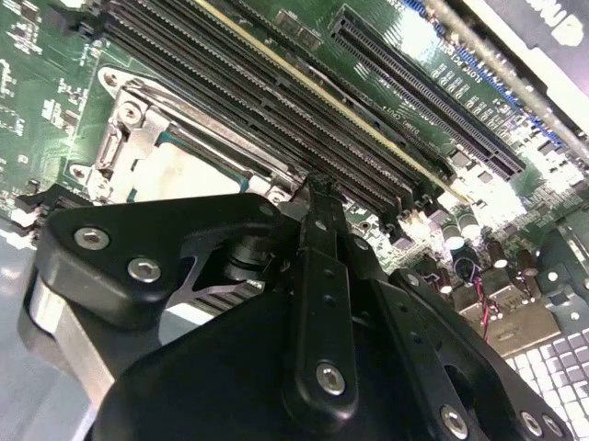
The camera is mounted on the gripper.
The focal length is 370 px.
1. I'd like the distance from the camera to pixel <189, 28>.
0.124 m.
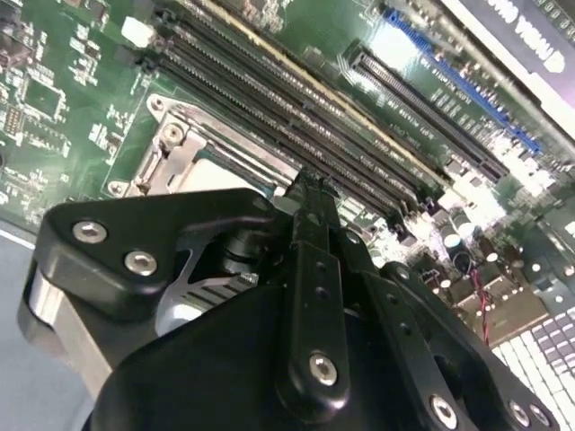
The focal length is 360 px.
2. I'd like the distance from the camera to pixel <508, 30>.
0.075 m.
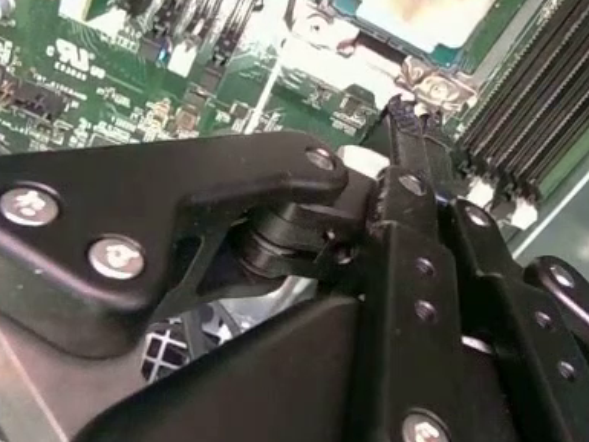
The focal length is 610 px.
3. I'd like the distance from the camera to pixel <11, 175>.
0.075 m.
